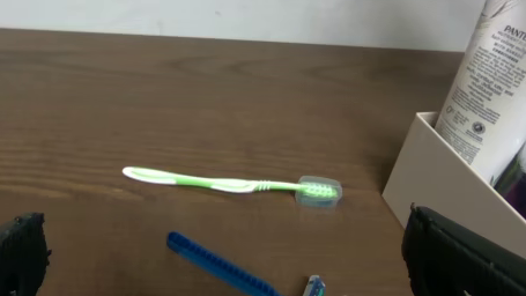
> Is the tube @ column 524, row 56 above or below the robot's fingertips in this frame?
above
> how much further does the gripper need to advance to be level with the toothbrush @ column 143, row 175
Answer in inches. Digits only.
8.0
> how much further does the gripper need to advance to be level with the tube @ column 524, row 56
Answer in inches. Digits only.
5.2
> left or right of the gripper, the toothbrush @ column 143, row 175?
left
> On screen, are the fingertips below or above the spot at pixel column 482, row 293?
above
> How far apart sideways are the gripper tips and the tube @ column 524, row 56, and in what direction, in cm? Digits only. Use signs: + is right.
17.7
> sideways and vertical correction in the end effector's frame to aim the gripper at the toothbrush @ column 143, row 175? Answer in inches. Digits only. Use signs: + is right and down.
[-2.6, 5.6]
